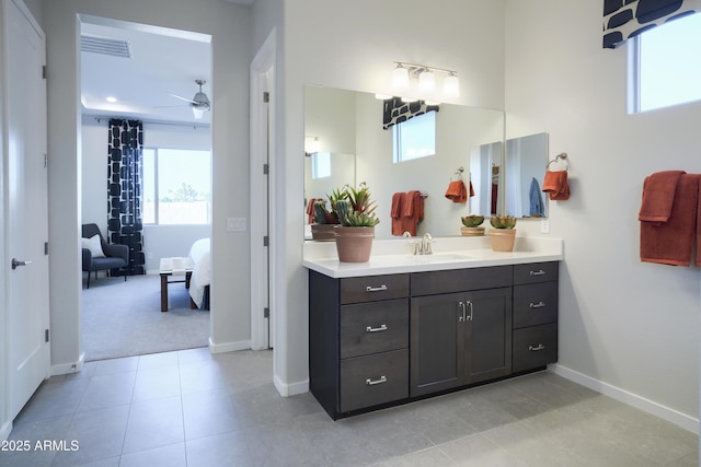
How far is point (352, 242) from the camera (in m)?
2.480
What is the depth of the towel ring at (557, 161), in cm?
287.5
